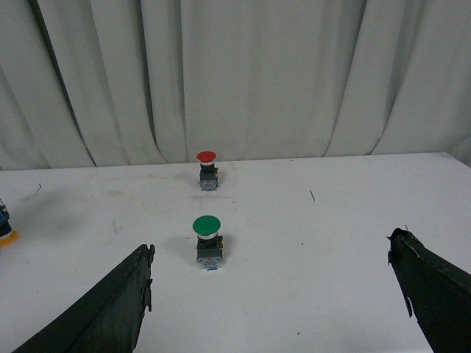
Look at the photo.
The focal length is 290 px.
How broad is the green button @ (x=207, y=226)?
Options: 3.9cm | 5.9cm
3.9cm
